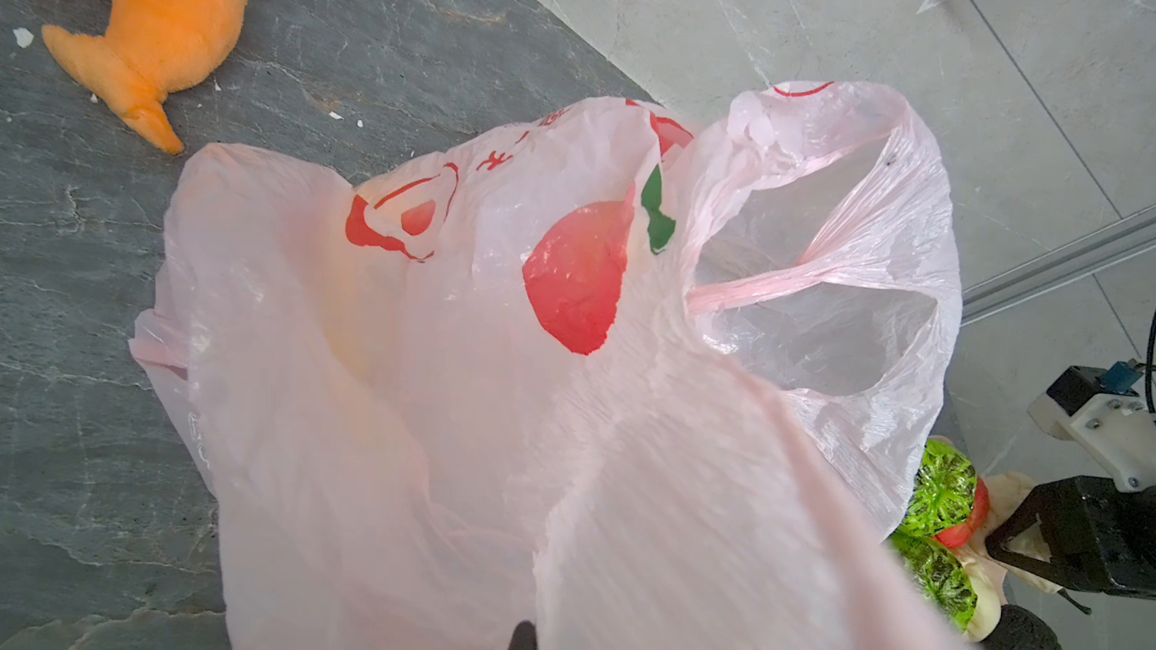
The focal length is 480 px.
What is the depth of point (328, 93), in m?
0.291
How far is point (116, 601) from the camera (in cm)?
16.6
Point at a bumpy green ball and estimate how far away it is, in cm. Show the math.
Position in the image: (947, 479)
Endpoints: (930, 536), (957, 451)
Apparent size = √((957 − 930)² + (536 − 451)²) = 89 px
True size ≈ 6.1 cm
Distance from the camera = focal length × true size / apparent size = 480 × 6.1 / 89 = 32.9 cm
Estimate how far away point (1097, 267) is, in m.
0.642
